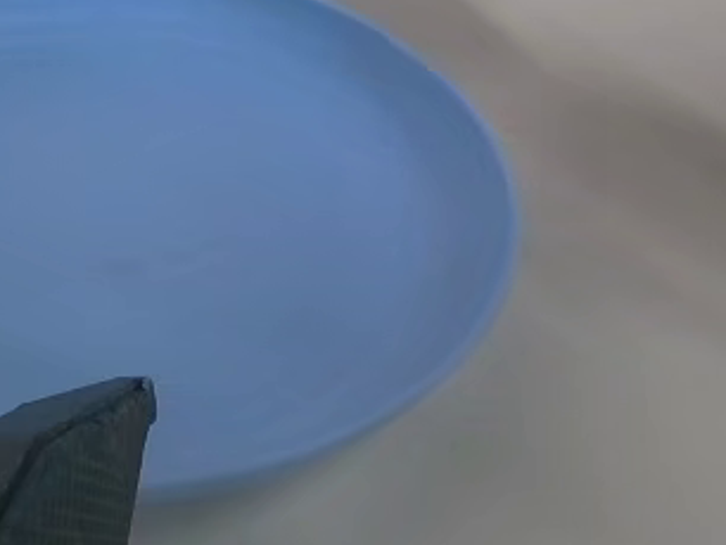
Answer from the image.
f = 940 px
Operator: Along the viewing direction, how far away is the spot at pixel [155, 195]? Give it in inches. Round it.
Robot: 10 inches
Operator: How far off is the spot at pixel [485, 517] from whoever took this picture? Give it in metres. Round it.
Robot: 0.19 metres
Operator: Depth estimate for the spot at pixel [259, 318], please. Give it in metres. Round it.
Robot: 0.22 metres
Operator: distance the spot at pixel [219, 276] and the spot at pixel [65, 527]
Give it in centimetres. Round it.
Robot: 16 centimetres
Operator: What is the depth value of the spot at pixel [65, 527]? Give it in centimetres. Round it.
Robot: 8 centimetres
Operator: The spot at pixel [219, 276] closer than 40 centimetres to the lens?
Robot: yep
